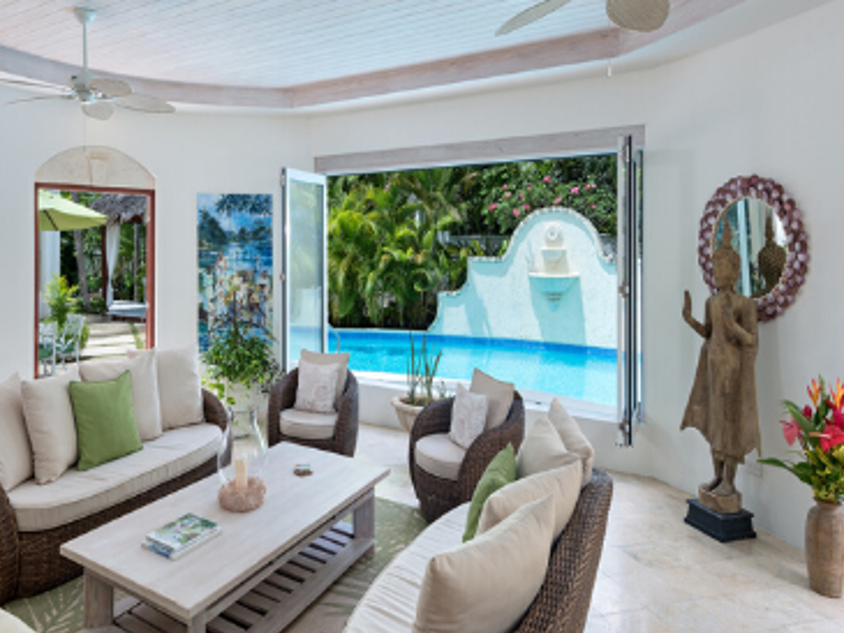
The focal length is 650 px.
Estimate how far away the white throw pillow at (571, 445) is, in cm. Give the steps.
Edge pixels: (552, 400), (592, 475)
Actual size ≈ 34.1 cm
Size in the image = √((592 - 552)² + (475 - 400)²) = 85 px
Distance = focal length · actual size / size in the image = 650 · 34.1 / 85 = 260.8 cm
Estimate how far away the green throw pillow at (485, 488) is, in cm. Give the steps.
Edge pixels: (517, 462), (462, 537)
Actual size ≈ 34.7 cm
Size in the image = √((517 - 462)² + (537 - 462)²) = 93 px
Distance = focal length · actual size / size in the image = 650 · 34.7 / 93 = 242.5 cm
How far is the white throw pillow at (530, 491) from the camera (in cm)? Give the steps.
Edge pixels: (486, 501), (577, 501)
Actual size ≈ 29.0 cm
Size in the image = 577 - 486 = 91 px
Distance = focal length · actual size / size in the image = 650 · 29.0 / 91 = 207.1 cm
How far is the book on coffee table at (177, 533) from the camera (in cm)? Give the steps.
Edge pixels: (152, 551), (209, 519)
Actual size ≈ 25.7 cm
Size in the image = √((209 - 152)² + (551 - 519)²) = 65 px
Distance = focal length · actual size / size in the image = 650 · 25.7 / 65 = 257.0 cm
